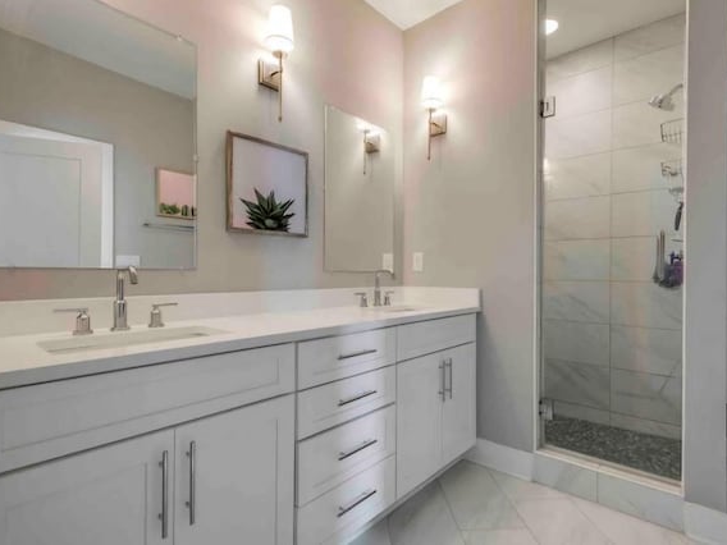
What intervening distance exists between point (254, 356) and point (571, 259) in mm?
1984

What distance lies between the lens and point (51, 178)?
1.23 meters

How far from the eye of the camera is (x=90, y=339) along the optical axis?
1169 mm

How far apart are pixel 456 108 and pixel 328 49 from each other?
772 mm

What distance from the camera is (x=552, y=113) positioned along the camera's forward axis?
201 cm

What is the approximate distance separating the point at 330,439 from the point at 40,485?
75cm

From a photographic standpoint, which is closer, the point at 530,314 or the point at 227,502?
the point at 227,502

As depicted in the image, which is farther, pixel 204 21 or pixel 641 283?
pixel 641 283

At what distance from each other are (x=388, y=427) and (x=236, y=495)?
2.09 feet

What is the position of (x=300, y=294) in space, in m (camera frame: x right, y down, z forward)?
(-0.30, 0.11, 1.89)

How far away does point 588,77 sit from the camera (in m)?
2.34

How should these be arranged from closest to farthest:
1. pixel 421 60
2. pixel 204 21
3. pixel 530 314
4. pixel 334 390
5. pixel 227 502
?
pixel 227 502, pixel 334 390, pixel 204 21, pixel 530 314, pixel 421 60

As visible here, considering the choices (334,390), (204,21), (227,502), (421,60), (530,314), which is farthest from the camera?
(421,60)

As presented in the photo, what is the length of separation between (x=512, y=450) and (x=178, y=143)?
6.85ft

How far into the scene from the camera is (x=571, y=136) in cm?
223

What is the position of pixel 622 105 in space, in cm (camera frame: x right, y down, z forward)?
(154, -99, 227)

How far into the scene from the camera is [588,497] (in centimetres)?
175

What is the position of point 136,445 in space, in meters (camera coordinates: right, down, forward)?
(-0.50, 0.39, 0.88)

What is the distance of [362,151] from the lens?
7.32ft

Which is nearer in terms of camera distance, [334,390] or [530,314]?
[334,390]

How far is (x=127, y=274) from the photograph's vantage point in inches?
53.5

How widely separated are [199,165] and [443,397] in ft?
4.76

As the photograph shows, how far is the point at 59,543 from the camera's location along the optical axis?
796 millimetres
